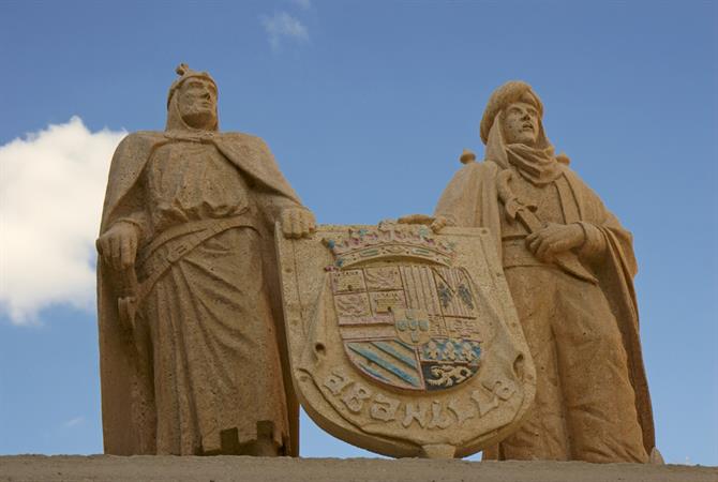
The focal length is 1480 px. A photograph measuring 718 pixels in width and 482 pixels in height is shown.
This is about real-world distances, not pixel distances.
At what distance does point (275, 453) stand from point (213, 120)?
2.24 meters

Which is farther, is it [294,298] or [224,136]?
[224,136]

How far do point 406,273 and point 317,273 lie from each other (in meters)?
0.46

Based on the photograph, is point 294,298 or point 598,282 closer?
point 294,298

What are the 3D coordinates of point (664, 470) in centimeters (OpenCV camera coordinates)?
(139, 105, 675)

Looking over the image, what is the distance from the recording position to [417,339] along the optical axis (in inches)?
286

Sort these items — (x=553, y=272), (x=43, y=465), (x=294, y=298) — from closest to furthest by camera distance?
1. (x=43, y=465)
2. (x=294, y=298)
3. (x=553, y=272)

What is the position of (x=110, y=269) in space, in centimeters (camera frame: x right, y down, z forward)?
(-137, 16, 820)

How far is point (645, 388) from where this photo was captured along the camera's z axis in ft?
29.0

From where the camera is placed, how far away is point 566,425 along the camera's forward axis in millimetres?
8570

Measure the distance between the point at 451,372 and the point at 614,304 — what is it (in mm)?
2154

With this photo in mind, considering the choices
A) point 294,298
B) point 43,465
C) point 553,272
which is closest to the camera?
point 43,465

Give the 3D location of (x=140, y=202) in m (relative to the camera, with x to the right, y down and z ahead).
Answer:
(-1.27, -0.22, 8.67)

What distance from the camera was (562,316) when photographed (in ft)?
28.9

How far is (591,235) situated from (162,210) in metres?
2.54

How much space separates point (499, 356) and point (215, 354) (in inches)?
63.8

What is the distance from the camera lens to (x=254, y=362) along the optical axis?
26.3ft

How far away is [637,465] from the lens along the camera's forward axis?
677 cm

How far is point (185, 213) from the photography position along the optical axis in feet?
27.6

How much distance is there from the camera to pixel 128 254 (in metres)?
8.13

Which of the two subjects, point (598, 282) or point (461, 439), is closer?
point (461, 439)

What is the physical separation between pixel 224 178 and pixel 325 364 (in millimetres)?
1920

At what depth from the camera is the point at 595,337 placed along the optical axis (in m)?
8.70
